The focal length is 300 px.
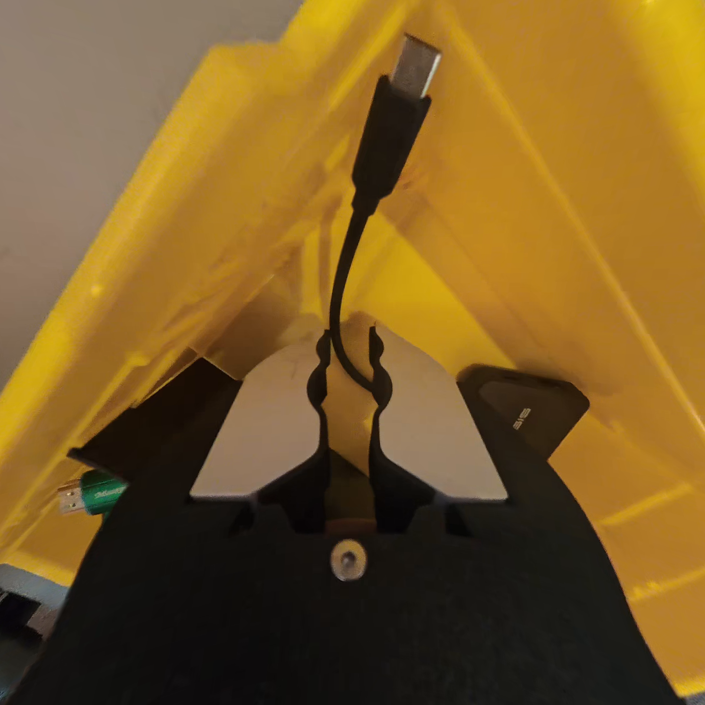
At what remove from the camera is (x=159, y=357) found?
8.9cm

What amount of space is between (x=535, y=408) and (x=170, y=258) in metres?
0.169

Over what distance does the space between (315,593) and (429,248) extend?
0.129 m

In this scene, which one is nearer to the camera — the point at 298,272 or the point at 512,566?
the point at 512,566

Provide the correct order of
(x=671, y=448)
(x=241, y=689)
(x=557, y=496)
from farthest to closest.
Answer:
(x=671, y=448)
(x=557, y=496)
(x=241, y=689)

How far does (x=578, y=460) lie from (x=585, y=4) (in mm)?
190

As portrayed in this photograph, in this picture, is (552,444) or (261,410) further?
(552,444)

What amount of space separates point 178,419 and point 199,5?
147mm

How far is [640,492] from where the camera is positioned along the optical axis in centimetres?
14.0

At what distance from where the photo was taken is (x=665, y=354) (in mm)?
83

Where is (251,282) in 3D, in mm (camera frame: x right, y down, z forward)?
(-38, -27, 113)

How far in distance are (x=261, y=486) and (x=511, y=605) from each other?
0.158 ft

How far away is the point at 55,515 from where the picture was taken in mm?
167

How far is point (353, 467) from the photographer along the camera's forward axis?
0.623 ft

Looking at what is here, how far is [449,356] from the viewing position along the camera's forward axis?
0.159 meters

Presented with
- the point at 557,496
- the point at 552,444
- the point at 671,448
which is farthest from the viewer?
the point at 552,444

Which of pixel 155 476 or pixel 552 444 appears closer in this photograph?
pixel 155 476

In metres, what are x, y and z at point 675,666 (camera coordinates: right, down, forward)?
(0.116, 0.112, 0.107)

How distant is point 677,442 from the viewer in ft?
0.379

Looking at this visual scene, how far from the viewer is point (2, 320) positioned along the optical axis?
6.08 inches

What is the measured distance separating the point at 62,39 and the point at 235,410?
14.8 centimetres

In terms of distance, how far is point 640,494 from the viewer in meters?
0.140

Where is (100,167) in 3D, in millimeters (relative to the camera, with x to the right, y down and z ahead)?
(-105, -77, 124)
